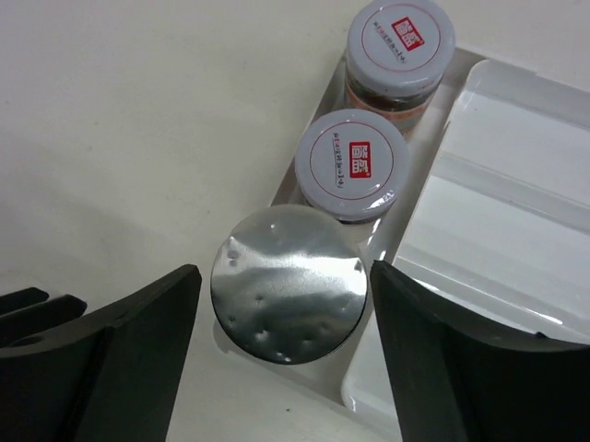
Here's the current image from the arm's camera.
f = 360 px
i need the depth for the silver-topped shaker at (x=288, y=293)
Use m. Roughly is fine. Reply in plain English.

Approximately 0.13 m.

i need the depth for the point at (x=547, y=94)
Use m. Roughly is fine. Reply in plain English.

Approximately 0.27 m.

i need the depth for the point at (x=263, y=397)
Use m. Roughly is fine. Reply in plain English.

Approximately 0.26 m.

